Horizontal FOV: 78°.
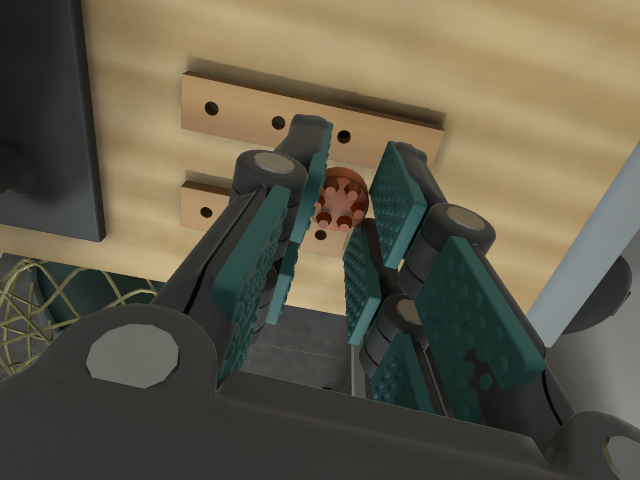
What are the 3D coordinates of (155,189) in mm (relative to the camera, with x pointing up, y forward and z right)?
(40, 310, -129)

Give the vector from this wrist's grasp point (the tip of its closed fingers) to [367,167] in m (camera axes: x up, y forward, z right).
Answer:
(0.045, 0.150, 0.028)

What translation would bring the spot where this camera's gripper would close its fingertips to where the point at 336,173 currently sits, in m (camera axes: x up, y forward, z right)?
(0.016, 0.007, 0.000)

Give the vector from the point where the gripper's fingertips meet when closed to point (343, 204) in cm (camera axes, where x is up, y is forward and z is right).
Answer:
(0.6, 1.0, 0.2)

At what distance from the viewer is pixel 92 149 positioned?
0.287 m

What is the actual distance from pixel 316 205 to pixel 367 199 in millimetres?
18

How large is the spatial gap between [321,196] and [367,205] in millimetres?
16

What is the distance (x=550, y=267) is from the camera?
0.330m

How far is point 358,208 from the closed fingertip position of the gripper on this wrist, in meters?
0.011

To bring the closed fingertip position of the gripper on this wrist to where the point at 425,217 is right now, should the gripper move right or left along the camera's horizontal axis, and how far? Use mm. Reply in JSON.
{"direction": "right", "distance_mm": 21}

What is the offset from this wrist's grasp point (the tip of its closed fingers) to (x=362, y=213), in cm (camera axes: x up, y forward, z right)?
(0.3, 0.7, 0.9)

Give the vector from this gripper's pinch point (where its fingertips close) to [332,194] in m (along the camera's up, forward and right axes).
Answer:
(0.009, 0.004, -0.002)

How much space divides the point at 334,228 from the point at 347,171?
21mm

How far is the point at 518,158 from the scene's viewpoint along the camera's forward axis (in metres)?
0.282

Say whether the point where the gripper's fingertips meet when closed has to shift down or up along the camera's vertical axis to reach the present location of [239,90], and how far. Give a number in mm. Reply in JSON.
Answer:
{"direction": "up", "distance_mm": 90}

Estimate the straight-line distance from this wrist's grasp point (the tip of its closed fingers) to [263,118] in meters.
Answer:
0.161

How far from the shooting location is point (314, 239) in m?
0.313

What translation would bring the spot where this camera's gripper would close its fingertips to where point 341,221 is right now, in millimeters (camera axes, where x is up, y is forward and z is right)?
(0, 11, 2)

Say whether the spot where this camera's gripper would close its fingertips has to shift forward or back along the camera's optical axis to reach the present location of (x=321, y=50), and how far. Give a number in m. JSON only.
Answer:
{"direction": "forward", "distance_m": 0.123}

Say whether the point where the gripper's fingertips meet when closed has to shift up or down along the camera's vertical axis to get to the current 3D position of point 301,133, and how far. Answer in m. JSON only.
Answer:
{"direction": "up", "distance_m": 0.023}
